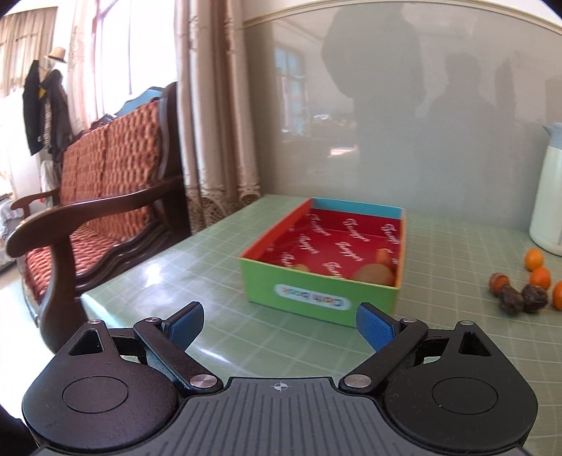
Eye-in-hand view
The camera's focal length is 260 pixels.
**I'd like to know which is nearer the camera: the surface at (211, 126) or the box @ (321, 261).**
The box @ (321, 261)

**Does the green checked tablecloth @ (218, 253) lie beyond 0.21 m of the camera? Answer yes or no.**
Yes

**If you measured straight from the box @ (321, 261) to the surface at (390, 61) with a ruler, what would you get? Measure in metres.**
Around 0.499 m

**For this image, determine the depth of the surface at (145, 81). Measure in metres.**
Around 1.041 m

